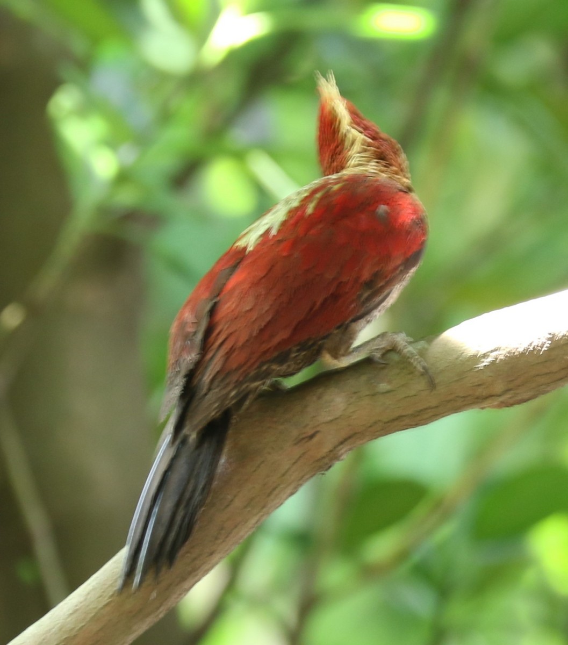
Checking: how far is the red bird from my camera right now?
approximately 0.445 m
